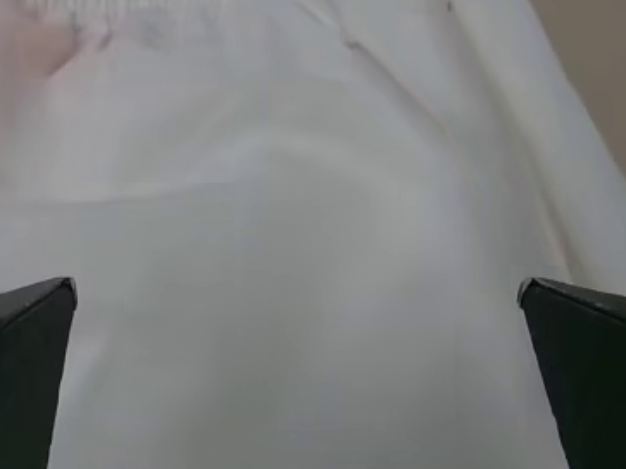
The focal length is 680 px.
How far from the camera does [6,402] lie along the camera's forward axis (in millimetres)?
70

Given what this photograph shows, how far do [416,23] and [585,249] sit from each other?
9.8 cm

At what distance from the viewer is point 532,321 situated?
107 mm

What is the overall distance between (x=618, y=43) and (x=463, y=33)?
0.168 feet

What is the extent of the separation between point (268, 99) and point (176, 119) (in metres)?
0.03

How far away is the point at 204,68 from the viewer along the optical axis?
9.13 inches

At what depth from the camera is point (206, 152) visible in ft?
0.69

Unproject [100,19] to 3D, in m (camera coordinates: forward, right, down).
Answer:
(0.247, -0.078, -0.080)

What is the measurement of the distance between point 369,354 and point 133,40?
144 millimetres

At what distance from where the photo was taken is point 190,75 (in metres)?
0.23

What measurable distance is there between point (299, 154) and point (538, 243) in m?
0.07

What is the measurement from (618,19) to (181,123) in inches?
5.90

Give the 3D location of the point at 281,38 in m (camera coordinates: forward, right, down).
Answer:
(0.238, -0.011, -0.068)

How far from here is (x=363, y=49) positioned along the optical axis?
0.23m

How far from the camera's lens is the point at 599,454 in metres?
0.09

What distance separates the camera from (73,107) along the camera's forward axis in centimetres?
22.5

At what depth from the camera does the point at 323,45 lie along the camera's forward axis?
0.772 ft

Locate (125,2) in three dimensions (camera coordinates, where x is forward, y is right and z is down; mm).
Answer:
(251, -70, -87)
